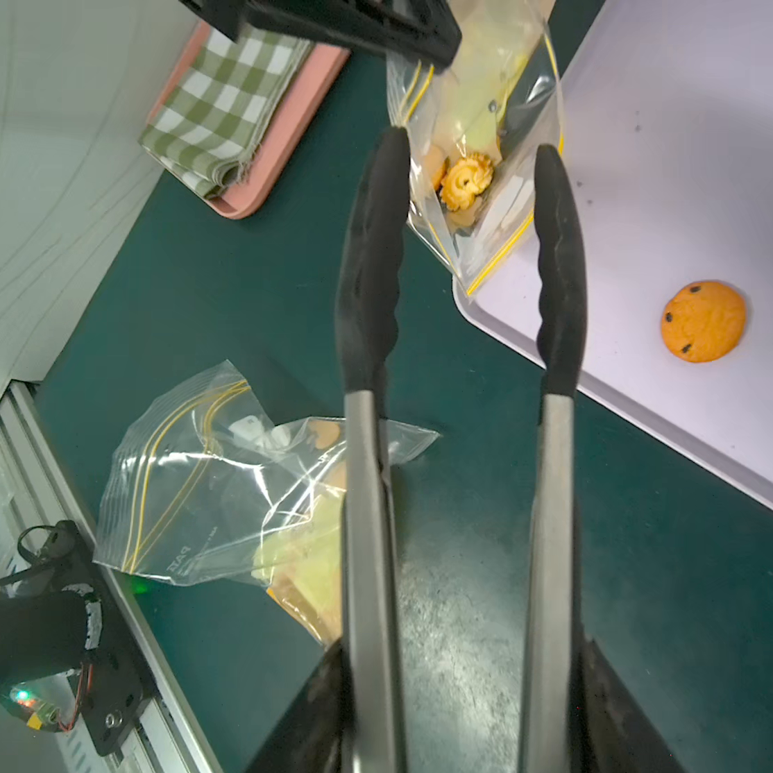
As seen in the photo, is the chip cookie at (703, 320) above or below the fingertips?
above
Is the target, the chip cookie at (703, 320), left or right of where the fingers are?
right
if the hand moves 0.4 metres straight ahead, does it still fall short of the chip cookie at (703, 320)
no
